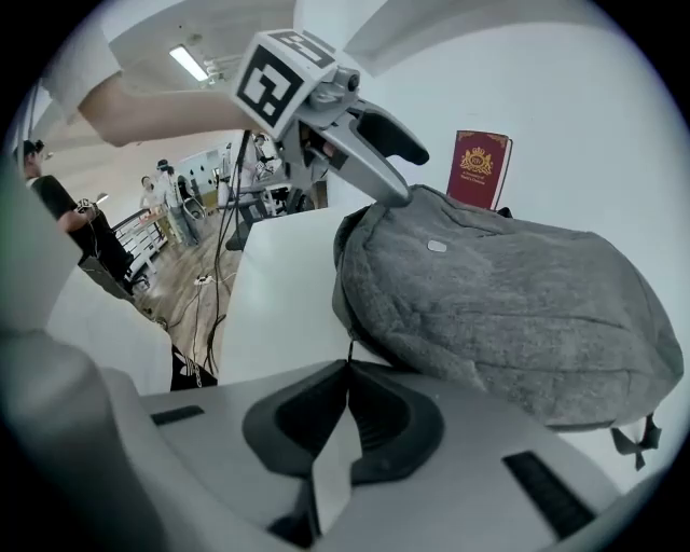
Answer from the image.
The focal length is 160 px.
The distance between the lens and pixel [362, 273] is 14.1 cm.
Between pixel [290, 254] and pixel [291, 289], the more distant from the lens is pixel [290, 254].
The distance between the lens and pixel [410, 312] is 11.8 cm.
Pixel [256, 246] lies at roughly 26.7 cm from the camera.
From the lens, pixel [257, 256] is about 24.1 cm away.
